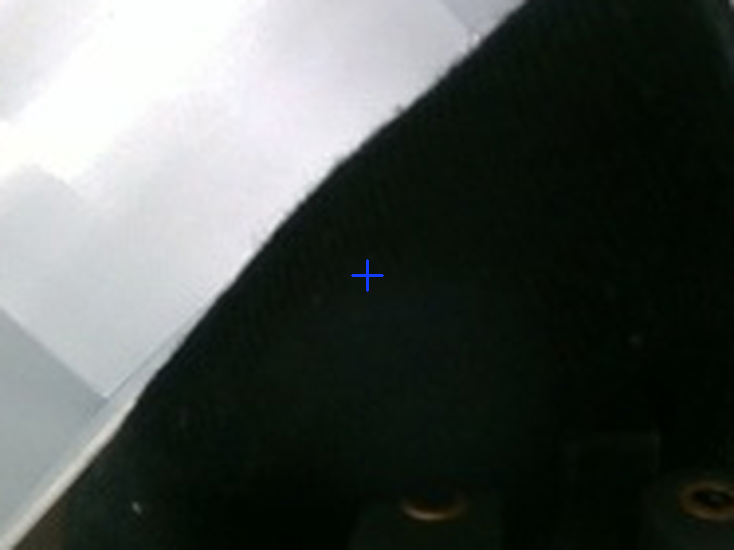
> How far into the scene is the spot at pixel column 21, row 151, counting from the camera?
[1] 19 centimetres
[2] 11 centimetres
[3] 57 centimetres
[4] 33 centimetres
[2]
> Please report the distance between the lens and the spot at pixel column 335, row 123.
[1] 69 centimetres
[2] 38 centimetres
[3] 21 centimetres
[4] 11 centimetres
[4]
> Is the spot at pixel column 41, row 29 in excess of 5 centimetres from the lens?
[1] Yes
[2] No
[1]
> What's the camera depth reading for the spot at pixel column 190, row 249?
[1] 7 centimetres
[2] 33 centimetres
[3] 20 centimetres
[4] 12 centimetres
[4]
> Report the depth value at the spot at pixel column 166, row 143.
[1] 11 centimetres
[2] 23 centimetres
[1]
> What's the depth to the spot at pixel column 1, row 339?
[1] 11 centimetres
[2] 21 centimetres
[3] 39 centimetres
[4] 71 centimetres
[1]
